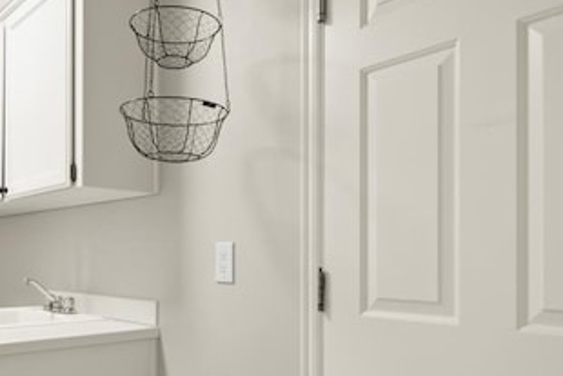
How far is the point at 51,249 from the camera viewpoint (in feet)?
8.33

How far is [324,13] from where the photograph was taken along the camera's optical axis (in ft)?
4.93

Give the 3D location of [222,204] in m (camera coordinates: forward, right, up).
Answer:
(1.73, -0.19, -0.06)

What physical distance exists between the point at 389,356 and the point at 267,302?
0.41 meters

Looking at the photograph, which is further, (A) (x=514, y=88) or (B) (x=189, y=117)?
(B) (x=189, y=117)

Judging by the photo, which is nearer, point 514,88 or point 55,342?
point 514,88

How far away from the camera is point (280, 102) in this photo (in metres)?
1.59

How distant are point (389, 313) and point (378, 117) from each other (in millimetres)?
463

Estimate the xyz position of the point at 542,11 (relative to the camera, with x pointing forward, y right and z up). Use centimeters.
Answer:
(113, 48, 32)

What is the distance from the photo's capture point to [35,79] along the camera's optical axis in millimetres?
2026

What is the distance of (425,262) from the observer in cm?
124

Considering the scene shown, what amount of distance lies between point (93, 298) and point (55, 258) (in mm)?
457

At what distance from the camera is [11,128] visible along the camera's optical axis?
7.08 ft

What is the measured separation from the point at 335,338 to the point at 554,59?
30.3 inches

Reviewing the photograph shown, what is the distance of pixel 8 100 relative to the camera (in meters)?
2.19

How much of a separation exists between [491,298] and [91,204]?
1.70 meters

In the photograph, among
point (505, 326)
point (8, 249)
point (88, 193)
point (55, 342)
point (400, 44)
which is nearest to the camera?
point (505, 326)

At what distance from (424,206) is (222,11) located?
96cm

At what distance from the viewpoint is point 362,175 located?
4.51 feet

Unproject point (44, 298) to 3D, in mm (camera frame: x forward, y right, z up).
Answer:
(2597, -1199, -557)

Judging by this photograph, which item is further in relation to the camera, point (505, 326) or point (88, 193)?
point (88, 193)

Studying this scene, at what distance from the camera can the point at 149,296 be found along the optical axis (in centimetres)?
194

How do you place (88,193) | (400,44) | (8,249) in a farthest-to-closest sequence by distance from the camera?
(8,249) > (88,193) > (400,44)
